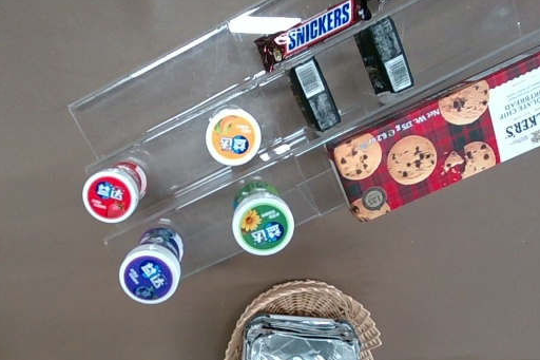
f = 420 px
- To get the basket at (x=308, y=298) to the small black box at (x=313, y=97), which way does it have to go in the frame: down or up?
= up
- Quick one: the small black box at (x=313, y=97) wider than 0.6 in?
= yes
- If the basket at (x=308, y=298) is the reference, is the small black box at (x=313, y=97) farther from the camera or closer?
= closer
